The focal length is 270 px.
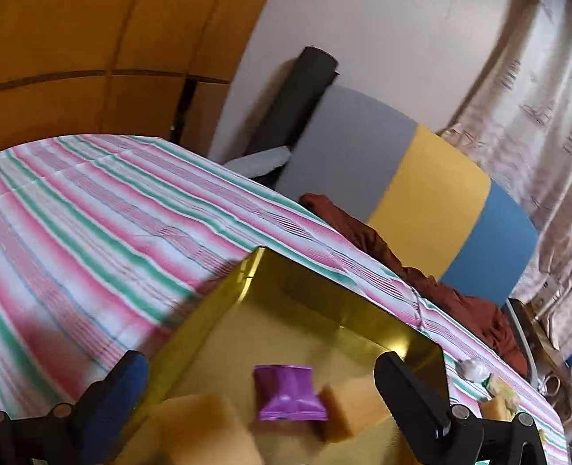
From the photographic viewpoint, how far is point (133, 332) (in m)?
0.210

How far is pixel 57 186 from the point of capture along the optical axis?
1.075ft

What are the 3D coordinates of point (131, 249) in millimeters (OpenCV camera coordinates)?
(-188, 16, 294)

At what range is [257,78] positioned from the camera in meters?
1.221

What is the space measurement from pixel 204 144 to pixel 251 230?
1.092 meters

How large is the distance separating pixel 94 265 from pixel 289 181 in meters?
0.862

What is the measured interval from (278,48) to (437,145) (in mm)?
856

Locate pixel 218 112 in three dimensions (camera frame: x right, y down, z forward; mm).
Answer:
(-335, -641, 1296)

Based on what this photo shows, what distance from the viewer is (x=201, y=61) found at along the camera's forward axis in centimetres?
92.7

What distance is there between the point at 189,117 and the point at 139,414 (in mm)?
1191

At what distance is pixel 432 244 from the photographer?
942mm

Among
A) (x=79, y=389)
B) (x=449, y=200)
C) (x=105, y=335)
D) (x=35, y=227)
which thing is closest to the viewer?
(x=79, y=389)

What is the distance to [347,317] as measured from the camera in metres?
0.321

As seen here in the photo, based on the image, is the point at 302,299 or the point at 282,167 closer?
the point at 302,299

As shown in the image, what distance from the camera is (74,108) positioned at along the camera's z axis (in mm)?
526

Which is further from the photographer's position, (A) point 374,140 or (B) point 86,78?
(A) point 374,140

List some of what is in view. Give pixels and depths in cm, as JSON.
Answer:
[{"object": "gold tray", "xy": [307, 308], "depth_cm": 33.0}]

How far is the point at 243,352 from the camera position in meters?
0.243
